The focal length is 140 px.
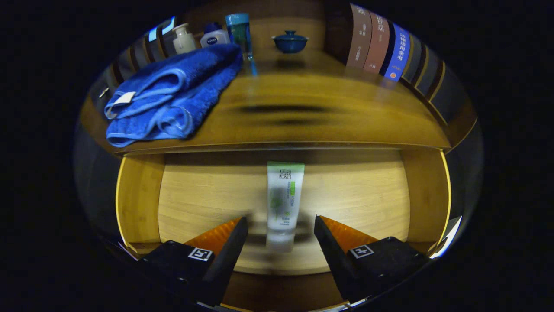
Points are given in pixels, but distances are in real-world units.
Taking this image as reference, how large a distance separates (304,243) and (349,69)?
0.31m

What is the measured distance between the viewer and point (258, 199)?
7.87 inches

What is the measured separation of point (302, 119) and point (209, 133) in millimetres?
75

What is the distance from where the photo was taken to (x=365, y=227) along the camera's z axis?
0.555ft

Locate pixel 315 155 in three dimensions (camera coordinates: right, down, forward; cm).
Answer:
(5.7, -1.2, 22.3)

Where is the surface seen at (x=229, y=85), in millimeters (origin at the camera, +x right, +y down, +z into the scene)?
(-59, -102, 134)

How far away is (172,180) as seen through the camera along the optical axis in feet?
0.68

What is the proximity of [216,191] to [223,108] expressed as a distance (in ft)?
0.49

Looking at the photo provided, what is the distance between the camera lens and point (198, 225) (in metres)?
0.18

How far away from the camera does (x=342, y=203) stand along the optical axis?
0.622 feet

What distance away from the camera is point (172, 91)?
0.08 m

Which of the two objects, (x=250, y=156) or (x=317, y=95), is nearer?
(x=317, y=95)

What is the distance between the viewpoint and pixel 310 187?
0.20 meters

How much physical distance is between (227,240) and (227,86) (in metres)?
0.18

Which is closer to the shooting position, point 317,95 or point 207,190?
point 317,95

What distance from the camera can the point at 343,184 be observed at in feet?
0.66

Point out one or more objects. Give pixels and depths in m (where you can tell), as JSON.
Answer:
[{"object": "folded blue towel", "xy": [168, 95]}, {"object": "green band", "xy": [286, 166]}, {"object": "wooden drawer", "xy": [138, 199]}, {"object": "countertop", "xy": [329, 117], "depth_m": 0.106}, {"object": "blue cup", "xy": [239, 32]}, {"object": "dark blue lidded bowl", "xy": [290, 42]}]

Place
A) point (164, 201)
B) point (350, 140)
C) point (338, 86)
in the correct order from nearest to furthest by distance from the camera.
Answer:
point (350, 140)
point (338, 86)
point (164, 201)
